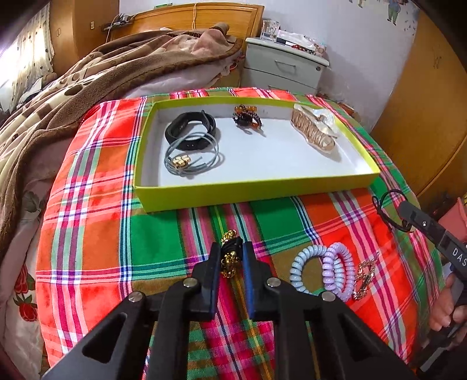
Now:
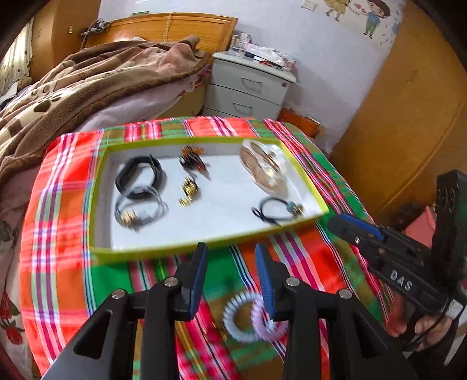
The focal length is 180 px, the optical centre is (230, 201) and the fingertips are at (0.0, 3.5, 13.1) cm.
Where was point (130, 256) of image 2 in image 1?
[183, 199]
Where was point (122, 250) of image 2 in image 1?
[177, 186]
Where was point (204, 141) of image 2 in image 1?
[256, 103]
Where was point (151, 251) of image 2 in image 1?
[212, 188]
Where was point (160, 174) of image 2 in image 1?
[213, 129]
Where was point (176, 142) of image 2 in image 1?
[228, 102]
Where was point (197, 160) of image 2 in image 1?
[252, 115]
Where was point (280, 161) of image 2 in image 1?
[331, 123]
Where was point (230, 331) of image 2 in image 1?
[298, 289]
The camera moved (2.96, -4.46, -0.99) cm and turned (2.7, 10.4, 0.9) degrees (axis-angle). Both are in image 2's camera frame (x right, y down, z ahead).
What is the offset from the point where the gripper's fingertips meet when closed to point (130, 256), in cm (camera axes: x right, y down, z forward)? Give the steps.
Same point in image 1: (183, 199)
Lens distortion: too large to triangulate
Depth: about 13.8 cm
Right of the camera: about -9.0 cm
Down from the camera: about 5.0 cm
Offset = (right, down, depth) - fingertips = (-9.0, 5.0, 13.8) - (0.0, 3.5, 13.1) = (-9.0, 1.5, 0.7) cm
Is that point where the fingertips would close? no
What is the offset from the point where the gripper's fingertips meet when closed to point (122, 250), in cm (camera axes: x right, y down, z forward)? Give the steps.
Same point in image 1: (177, 186)
Lens distortion: too large to triangulate
Depth: about 12.4 cm
Right of the camera: about -8.9 cm
Down from the camera: about 4.1 cm
Offset = (right, down, depth) - fingertips = (-8.9, 4.1, 12.4) - (0.0, 3.5, 13.1) = (-8.9, 0.6, -0.7) cm
Is that point where the fingertips would close? no
